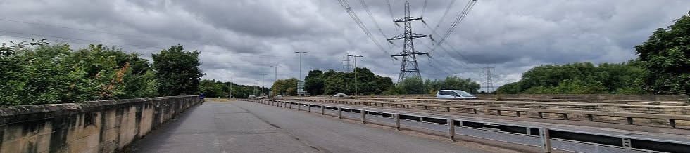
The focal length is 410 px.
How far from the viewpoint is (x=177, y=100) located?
2356 centimetres

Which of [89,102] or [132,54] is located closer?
[89,102]

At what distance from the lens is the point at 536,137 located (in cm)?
799

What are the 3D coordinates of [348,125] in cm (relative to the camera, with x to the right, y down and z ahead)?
(14, 183, 1505)

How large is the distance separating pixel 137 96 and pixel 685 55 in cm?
3029

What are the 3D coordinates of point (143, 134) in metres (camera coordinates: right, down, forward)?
(-5.88, 1.70, 11.98)

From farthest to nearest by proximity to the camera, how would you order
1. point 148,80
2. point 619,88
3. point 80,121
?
point 619,88
point 148,80
point 80,121

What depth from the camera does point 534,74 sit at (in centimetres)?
7256

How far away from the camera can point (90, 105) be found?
22.4 feet

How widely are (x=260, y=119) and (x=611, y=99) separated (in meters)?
19.2

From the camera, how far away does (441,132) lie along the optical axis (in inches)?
456

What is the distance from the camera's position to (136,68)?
3709 cm

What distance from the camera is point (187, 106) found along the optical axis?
32938 millimetres

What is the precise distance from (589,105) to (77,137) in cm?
1917

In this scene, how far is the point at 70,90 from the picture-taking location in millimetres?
9445

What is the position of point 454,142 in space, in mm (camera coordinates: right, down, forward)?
(2697, 1622, 10086)

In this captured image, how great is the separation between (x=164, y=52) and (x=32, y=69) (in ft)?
123

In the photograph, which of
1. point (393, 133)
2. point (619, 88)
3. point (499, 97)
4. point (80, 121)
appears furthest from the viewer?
point (619, 88)

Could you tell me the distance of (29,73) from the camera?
8266 mm

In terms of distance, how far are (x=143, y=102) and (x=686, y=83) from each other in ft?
94.8

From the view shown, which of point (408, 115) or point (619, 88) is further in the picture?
point (619, 88)

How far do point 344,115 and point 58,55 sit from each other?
1165cm

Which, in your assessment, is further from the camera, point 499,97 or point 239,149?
point 499,97
